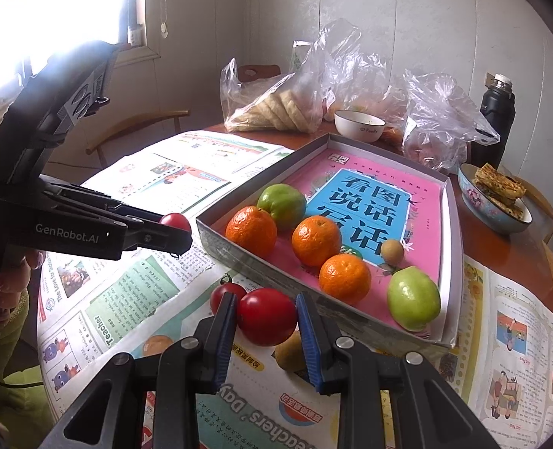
Seen from the camera, of pixel (317,67) and pixel (260,113) the further one is pixel (260,113).
Pixel (365,337) sits deeper in the scene than pixel (241,306), by 3 cm.
Seen from the camera, pixel (364,416) lies at a depth of 4 cm.
